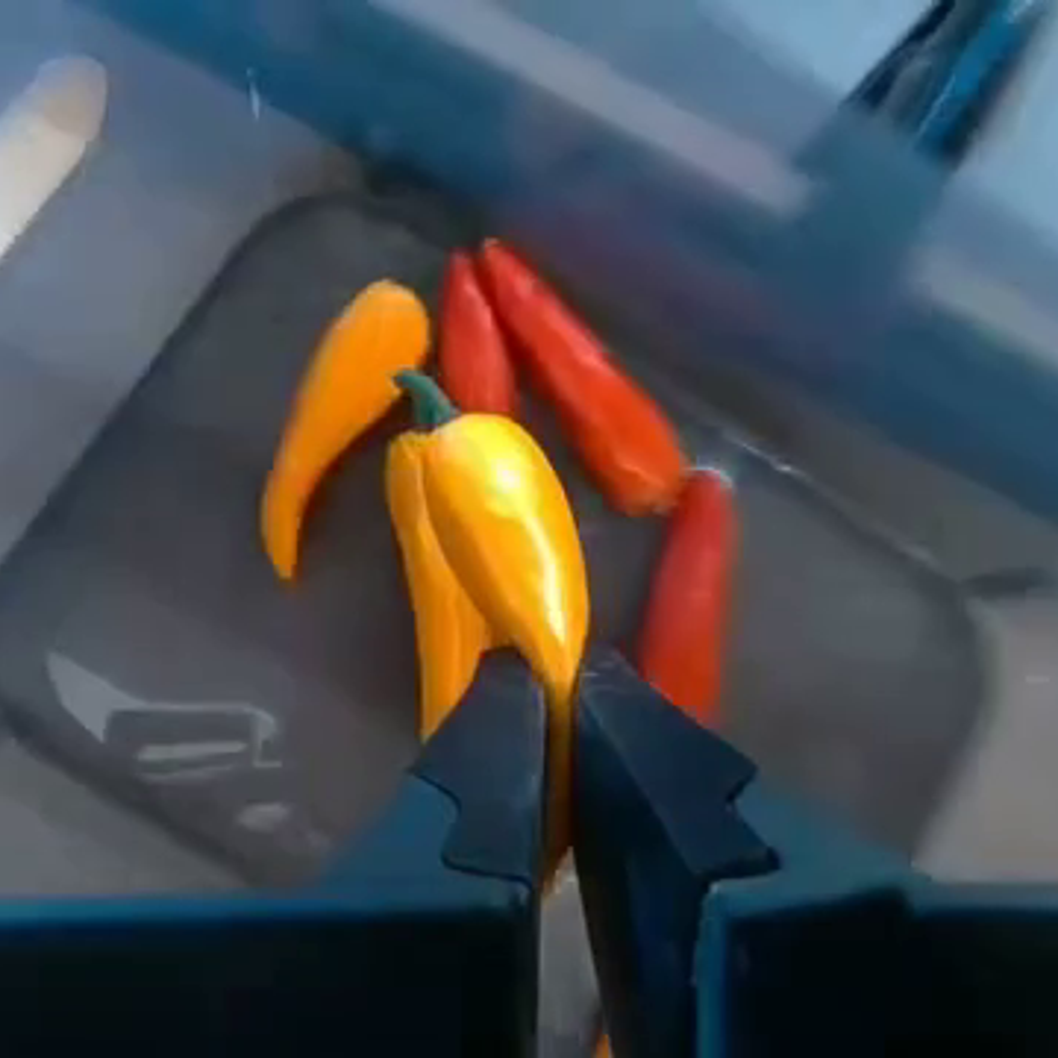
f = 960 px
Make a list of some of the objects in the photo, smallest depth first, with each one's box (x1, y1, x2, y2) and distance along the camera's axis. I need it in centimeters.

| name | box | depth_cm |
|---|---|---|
| red chili pepper | [638, 467, 738, 726] | 17.6 |
| red chili pepper | [438, 253, 517, 417] | 17.6 |
| red chili pepper | [479, 238, 685, 514] | 17.9 |

